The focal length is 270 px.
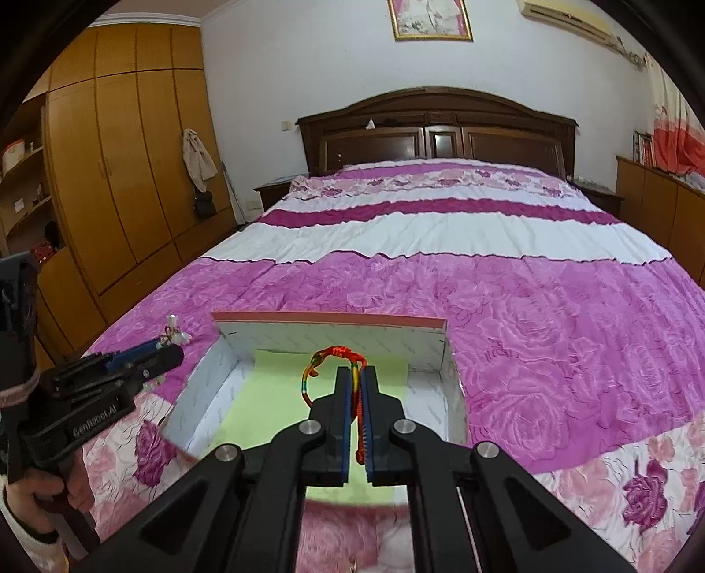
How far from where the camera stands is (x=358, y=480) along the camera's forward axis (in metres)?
0.199

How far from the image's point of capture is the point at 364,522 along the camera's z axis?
0.548 ft

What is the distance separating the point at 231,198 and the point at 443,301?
2443mm

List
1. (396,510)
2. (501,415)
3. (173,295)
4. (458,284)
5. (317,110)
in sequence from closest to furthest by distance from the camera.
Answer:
(396,510) → (501,415) → (458,284) → (173,295) → (317,110)

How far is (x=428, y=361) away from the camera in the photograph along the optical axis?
0.273m

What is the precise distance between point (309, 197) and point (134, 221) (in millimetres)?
1302

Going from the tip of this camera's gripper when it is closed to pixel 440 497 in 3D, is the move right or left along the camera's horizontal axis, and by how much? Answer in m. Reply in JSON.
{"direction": "right", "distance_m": 0.018}

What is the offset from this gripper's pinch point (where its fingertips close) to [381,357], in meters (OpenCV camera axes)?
(0.029, 0.018, 0.158)

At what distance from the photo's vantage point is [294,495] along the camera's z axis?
1.92 inches

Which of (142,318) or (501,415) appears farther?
(142,318)

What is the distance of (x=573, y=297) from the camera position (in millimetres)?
328

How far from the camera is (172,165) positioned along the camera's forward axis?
1521 mm

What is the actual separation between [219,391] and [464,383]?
0.961ft

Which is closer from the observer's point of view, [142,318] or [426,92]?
[142,318]

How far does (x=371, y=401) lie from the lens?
0.300ft

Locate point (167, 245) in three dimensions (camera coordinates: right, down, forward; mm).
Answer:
(-1397, -458, 1648)

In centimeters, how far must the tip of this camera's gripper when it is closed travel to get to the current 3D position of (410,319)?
12.3

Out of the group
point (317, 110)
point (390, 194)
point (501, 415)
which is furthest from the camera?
point (317, 110)

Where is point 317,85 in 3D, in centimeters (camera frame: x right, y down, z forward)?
(-26.1, -162.1, 148.2)

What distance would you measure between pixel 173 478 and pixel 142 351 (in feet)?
0.520

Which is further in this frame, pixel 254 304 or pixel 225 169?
pixel 225 169

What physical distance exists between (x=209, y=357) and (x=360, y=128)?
1.868 m

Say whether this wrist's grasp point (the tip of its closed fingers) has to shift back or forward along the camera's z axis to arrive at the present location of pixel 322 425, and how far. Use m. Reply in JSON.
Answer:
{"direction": "back", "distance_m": 0.054}

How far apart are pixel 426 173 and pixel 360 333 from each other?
1.254 m

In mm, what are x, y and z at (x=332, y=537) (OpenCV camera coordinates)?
(-16, 185, 157)

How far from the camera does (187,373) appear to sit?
329mm

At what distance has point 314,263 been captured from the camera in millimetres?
515
